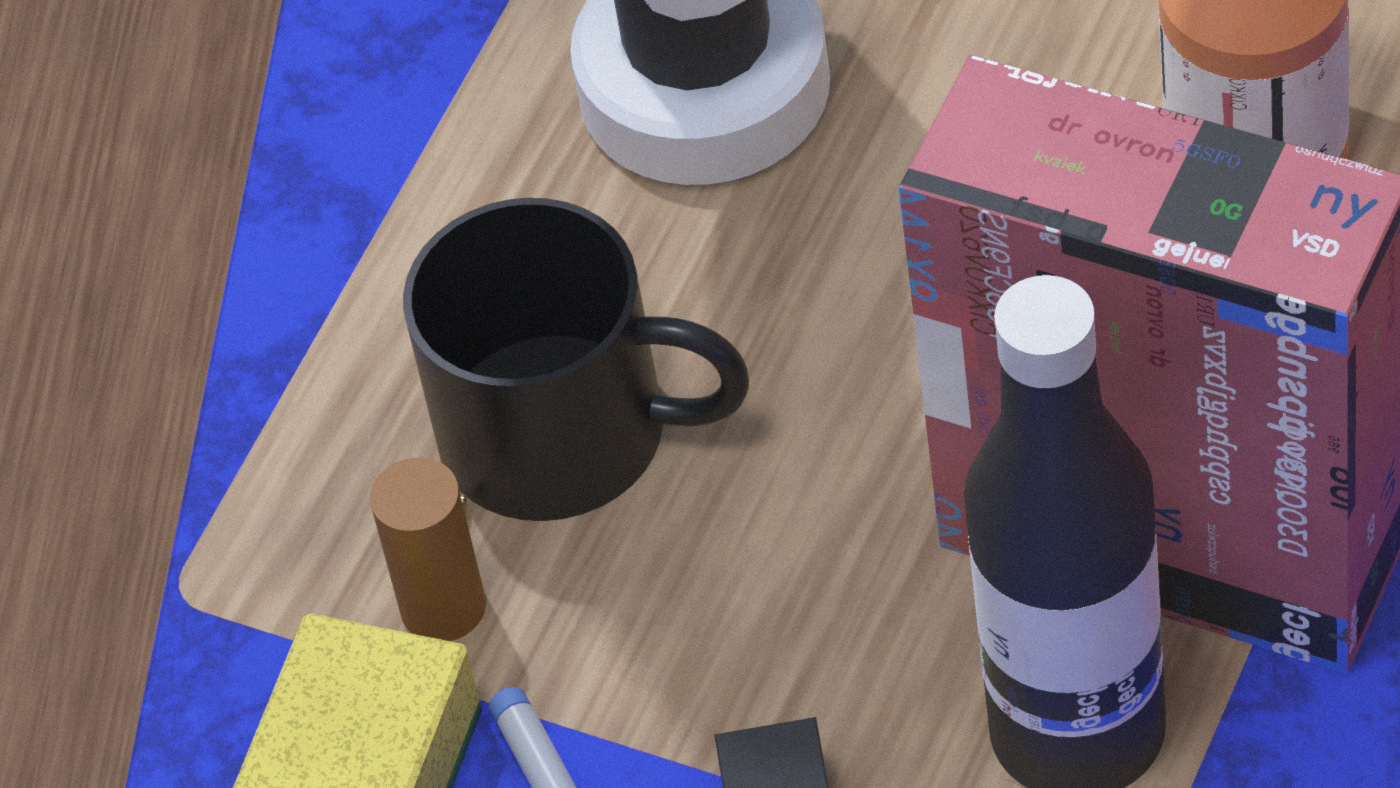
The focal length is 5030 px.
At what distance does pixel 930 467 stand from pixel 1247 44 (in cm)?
18.5

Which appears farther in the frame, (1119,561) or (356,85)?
(356,85)

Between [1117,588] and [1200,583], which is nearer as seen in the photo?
[1117,588]

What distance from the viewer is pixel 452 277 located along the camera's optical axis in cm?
177.4

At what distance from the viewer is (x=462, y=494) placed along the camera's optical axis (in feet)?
5.871

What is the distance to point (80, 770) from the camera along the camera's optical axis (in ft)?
9.232

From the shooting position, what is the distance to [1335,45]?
5.791ft

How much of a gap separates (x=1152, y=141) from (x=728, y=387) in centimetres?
22.1

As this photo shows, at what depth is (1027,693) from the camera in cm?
164.2

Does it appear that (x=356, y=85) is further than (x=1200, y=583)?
Yes

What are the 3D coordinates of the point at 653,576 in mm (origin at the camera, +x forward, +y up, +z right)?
(1760, -64, -16)

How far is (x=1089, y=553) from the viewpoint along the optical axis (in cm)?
157.5

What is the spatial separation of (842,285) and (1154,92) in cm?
14.2

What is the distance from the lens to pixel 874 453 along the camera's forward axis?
178.1 cm

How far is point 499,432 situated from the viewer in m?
1.738

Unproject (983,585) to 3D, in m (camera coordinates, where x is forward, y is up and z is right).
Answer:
(1.611, -0.061, 0.091)

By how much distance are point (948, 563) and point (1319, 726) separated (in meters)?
0.144
